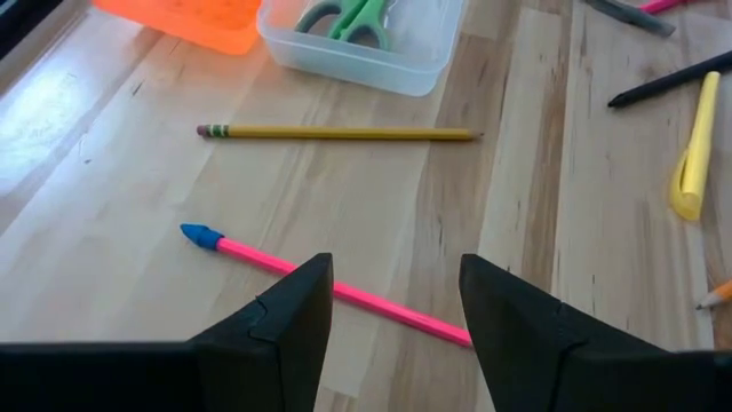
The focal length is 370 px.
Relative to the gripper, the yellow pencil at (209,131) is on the left.
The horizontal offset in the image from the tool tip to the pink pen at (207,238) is ten centimetres to the left.
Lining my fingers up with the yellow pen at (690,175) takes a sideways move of nineteen centimetres to the right.
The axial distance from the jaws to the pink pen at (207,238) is nine centimetres.
